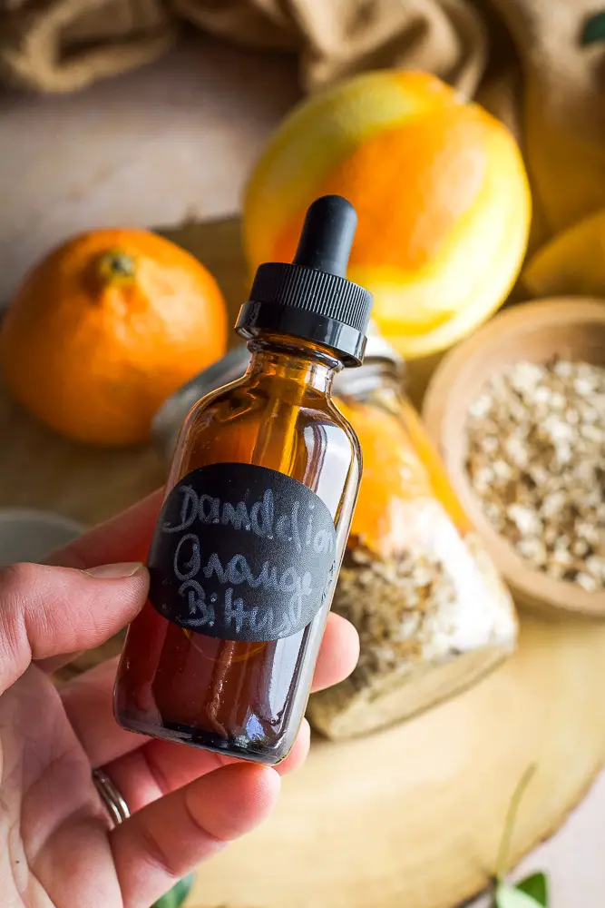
Exceeds 1 inch in width: the orange fruit located at (402, 201)? Answer: yes
Width across the black dropper cap located at (313, 288), please. Answer: 1.0 inches
Could you tell me the width of the amber glass bottle located at (256, 518)? Answer: 1.5 inches
How long is the metal jar lid located at (237, 370), as best you can tell? Answer: 2.6 inches
